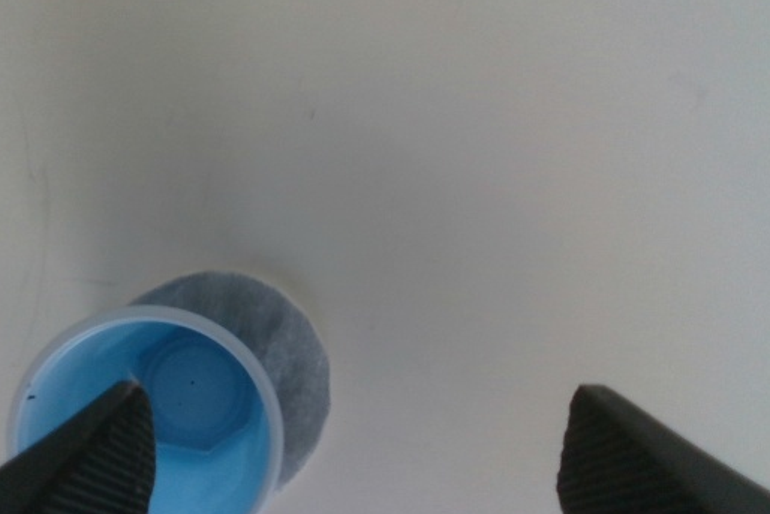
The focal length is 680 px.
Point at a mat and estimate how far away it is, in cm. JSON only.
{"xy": [294, 358], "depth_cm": 25.8}
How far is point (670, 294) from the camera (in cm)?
26.6
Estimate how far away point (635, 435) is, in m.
0.096
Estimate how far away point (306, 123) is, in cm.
26.2
